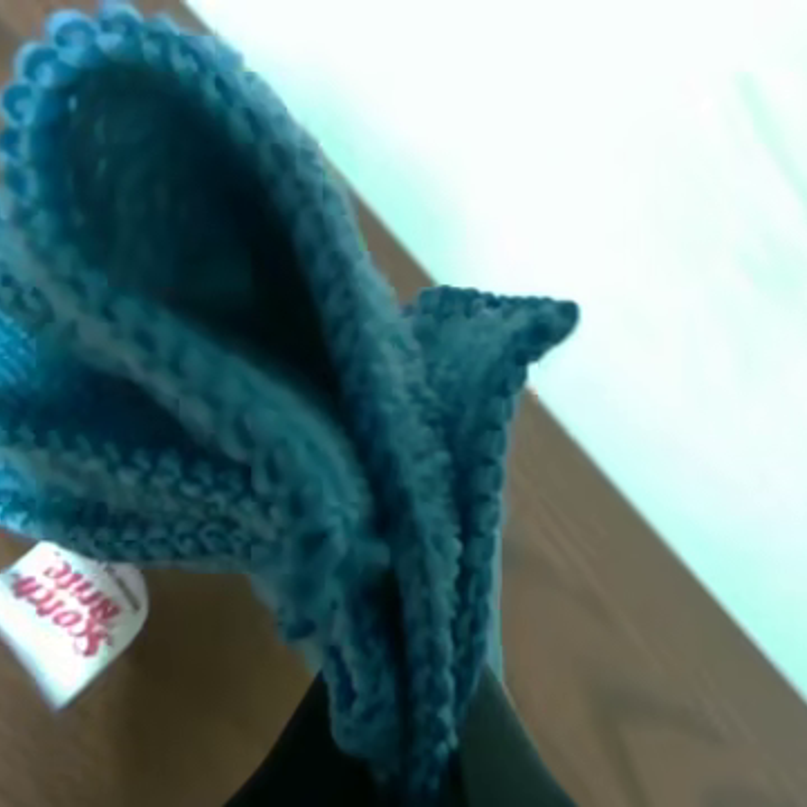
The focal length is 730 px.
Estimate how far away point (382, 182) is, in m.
0.337
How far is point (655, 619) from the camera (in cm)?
37.5
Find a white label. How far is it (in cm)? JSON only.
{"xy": [59, 622], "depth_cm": 21.2}
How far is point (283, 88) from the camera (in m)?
0.326
